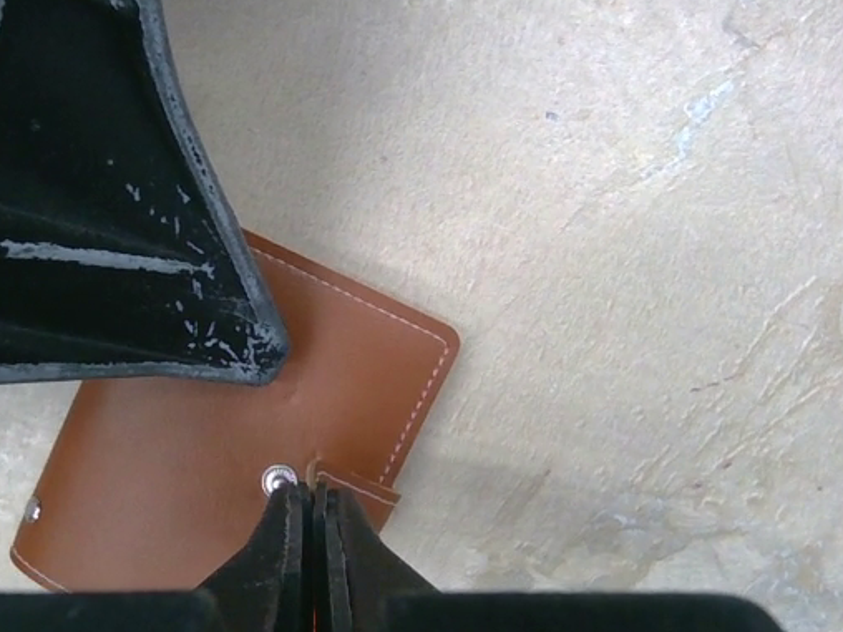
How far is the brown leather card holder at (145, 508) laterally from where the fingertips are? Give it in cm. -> 4.6cm to the left
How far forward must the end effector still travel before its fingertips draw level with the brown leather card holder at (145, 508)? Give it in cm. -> roughly 1.8cm
